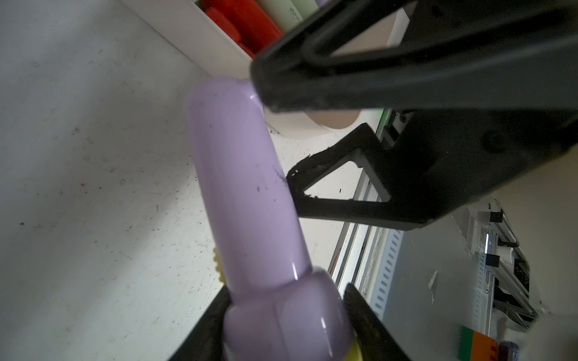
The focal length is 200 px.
The distance from the camera to the surface at (x=63, y=124) minus the distance to the lilac flashlight at pixel (x=250, y=203) comes out to 8.7 cm.
The surface at (x=91, y=149) appears at a camera distance of 16.4 cm.
Comparing the surface at (x=242, y=103) and the surface at (x=152, y=167), the more distant object is the surface at (x=152, y=167).
From the lens, the surface at (x=298, y=313) is about 6.1 cm away.
The depth of the surface at (x=208, y=316) is 7.4 cm.
